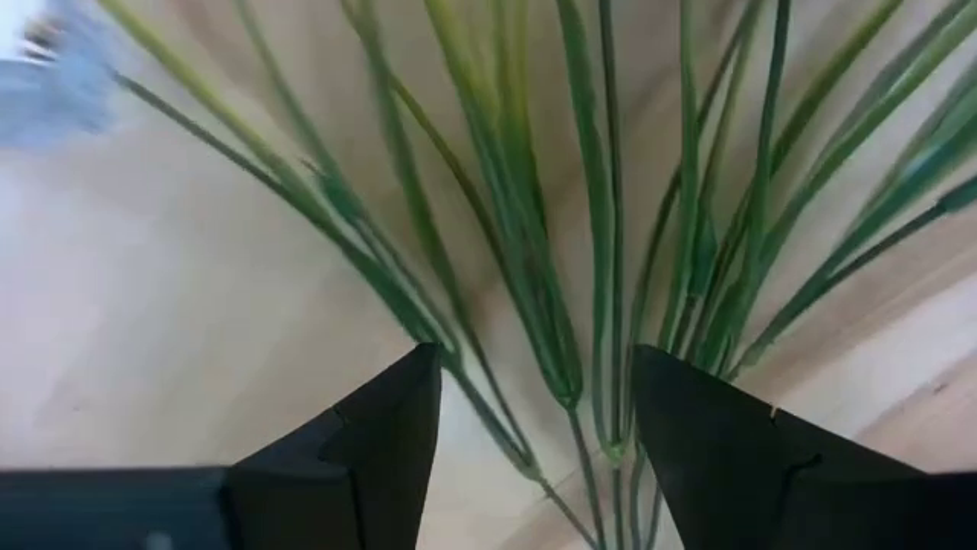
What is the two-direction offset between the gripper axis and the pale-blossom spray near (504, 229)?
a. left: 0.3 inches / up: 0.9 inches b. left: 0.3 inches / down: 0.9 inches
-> a
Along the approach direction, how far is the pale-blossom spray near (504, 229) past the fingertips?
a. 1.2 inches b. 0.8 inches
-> a
